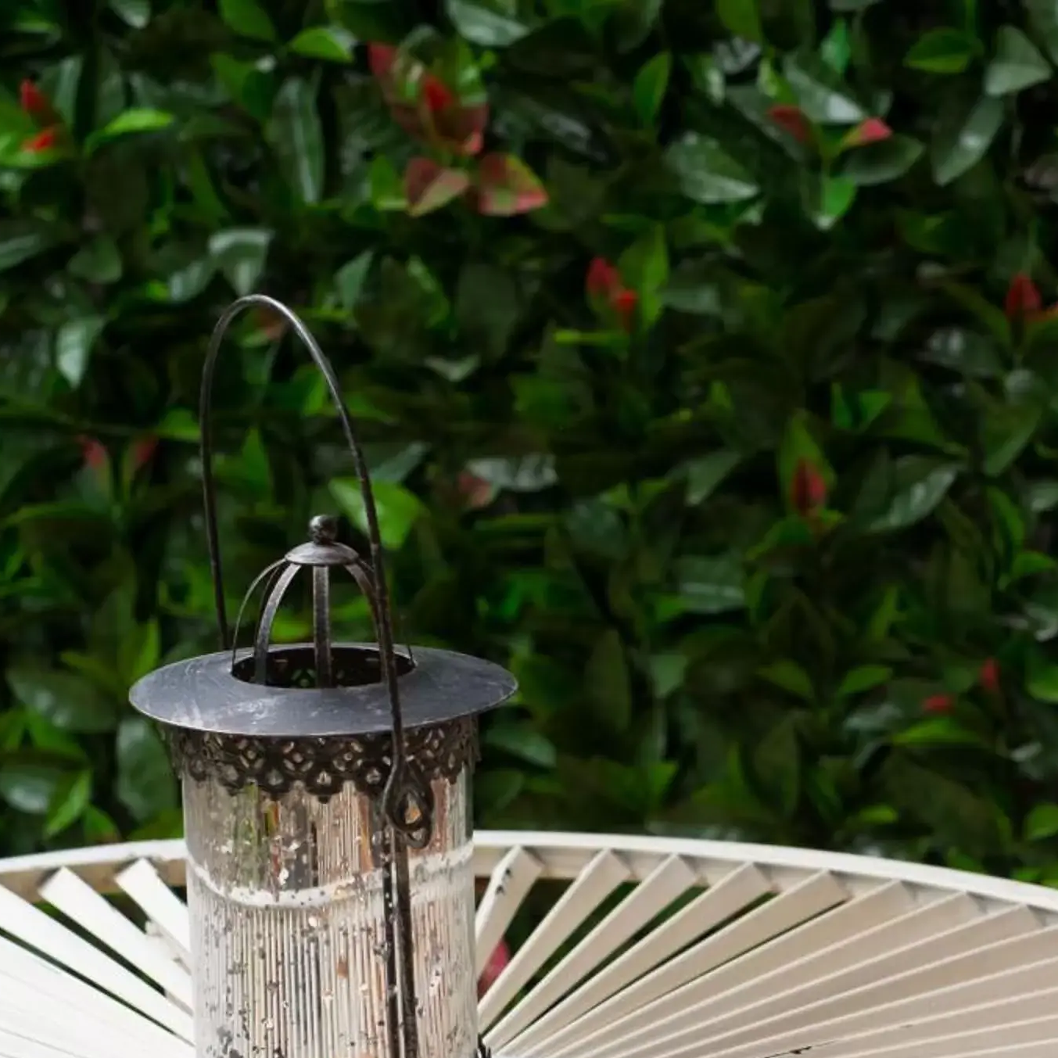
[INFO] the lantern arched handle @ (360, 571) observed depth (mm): 1090
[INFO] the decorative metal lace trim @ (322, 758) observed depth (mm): 1062
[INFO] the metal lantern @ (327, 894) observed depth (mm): 1078
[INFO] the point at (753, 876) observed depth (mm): 1344
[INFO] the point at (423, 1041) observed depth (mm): 1095
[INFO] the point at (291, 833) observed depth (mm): 1070
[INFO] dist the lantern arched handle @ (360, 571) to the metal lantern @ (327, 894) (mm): 102
